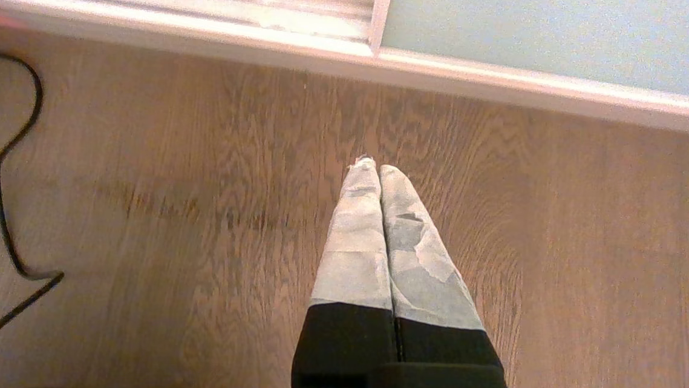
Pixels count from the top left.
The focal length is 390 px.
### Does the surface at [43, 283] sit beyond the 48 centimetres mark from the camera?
yes

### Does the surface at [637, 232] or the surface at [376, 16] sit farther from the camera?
surface at [637, 232]

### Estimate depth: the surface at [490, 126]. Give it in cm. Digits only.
68.8

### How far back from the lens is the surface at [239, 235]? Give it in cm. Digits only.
63.7

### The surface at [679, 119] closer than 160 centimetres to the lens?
yes

